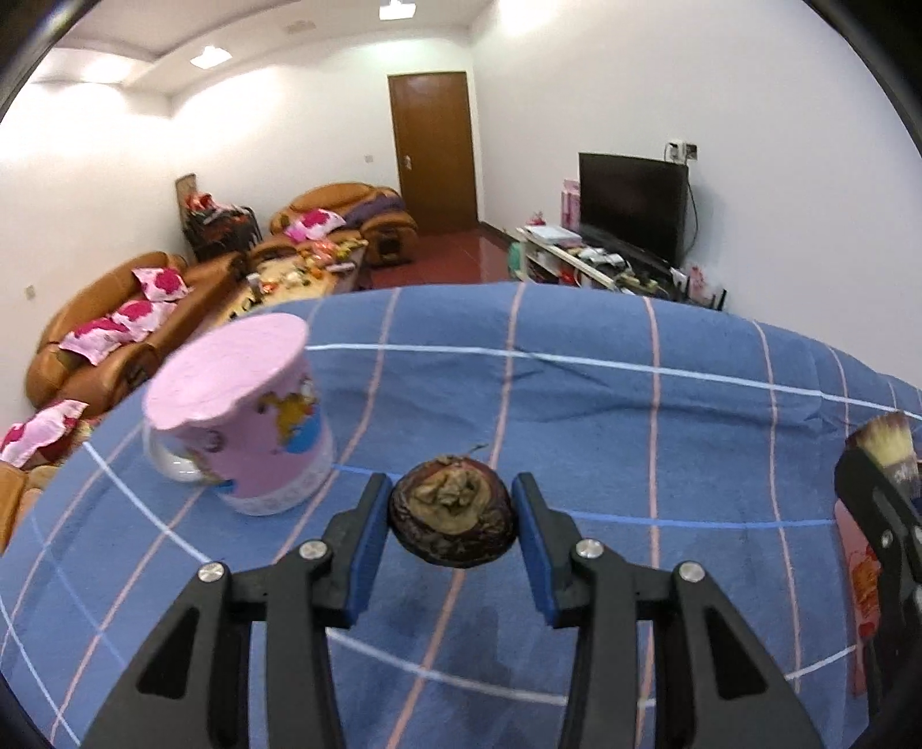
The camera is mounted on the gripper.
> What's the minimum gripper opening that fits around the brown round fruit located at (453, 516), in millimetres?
38 mm
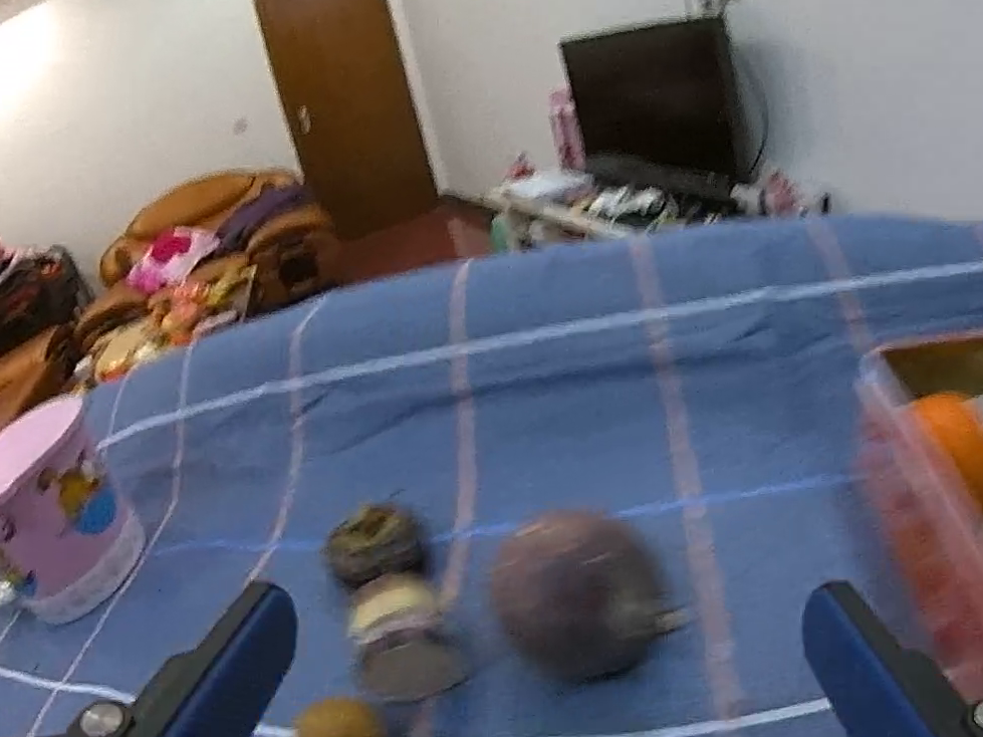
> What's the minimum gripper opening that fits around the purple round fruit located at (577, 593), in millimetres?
44 mm
